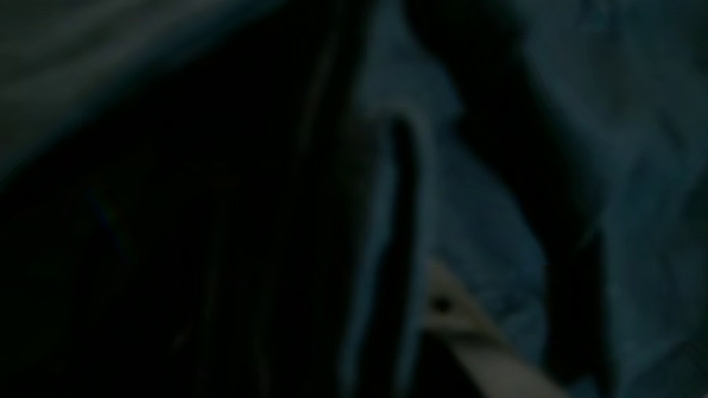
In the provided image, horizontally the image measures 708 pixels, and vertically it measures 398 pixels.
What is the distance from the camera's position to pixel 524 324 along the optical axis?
210mm

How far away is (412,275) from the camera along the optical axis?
9.2cm

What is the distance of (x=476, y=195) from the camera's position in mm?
204

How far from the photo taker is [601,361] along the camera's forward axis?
217mm

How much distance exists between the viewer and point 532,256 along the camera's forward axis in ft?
0.700

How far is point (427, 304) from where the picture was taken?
9.2 centimetres

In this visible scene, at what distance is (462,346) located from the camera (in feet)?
0.273
